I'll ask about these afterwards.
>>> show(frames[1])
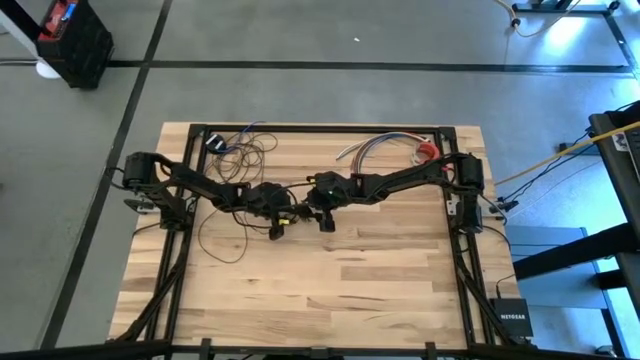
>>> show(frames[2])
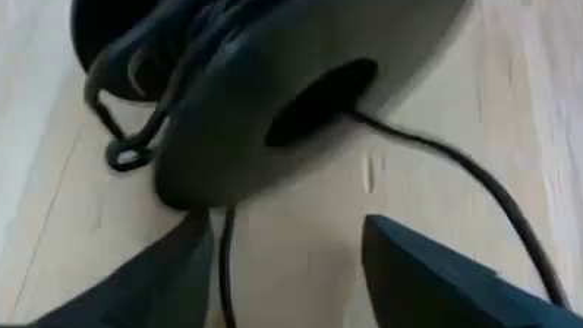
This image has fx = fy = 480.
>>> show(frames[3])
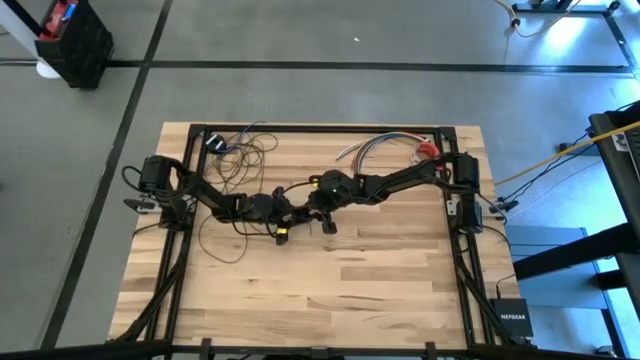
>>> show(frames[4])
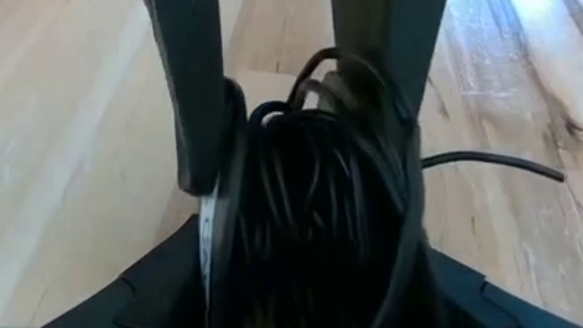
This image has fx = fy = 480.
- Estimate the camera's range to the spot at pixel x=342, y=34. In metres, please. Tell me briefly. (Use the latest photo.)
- Looks like 0.092 m.
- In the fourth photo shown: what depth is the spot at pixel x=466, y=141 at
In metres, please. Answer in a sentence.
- The depth is 0.162 m.
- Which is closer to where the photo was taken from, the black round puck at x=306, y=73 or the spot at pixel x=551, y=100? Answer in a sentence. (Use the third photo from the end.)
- The black round puck at x=306, y=73 is closer to the camera.
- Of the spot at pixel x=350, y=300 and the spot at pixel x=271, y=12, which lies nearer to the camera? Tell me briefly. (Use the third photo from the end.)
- Should be the spot at pixel x=271, y=12.
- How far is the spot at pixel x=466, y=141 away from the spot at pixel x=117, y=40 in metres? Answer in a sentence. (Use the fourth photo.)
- It comes to 0.129 m.
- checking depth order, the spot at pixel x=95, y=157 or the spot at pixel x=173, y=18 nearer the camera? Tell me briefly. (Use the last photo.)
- Going with the spot at pixel x=173, y=18.
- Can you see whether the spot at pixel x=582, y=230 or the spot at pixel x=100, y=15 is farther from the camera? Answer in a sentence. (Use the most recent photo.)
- The spot at pixel x=100, y=15 is deeper.
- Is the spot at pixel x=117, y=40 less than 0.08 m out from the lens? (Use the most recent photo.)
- no
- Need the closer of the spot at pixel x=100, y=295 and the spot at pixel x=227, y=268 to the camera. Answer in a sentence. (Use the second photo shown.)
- It's the spot at pixel x=100, y=295.
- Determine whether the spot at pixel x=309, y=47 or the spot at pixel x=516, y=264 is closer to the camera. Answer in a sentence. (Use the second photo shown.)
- The spot at pixel x=309, y=47 is closest.
